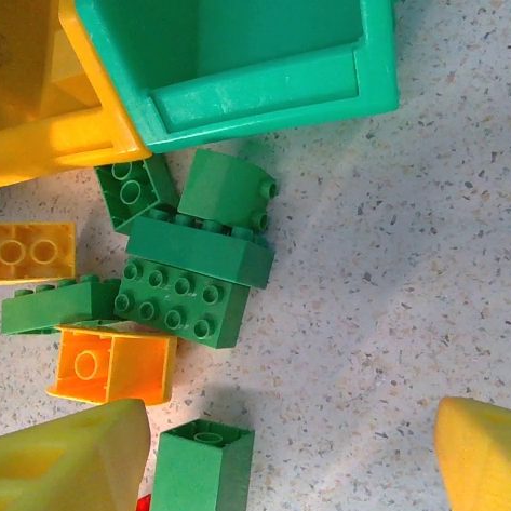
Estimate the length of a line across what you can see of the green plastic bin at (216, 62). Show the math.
Physical size ≈ 12.1 cm
Edges: (110, 76), (395, 76)
Size in pixels = 395 - 110 = 285 px
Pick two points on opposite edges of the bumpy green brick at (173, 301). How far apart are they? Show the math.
Physical size ≈ 6.4 cm
Edges: (120, 287), (241, 320)
Size in pixels = sqrt((241 - 120)^2 + (320 - 287)^2) = 125 px
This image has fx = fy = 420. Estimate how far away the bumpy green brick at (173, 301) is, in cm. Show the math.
Depth = focal length * physical size / size in pixels = 420 * 6.4 / 125 = 21.5 cm
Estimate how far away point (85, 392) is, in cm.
19.0
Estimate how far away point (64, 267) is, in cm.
22.7
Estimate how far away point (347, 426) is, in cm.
18.6
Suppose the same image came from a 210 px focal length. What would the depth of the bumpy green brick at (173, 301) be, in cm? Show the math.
Depth = focal length * physical size / size in pixels = 210 * 6.4 / 125 = 10.8 cm
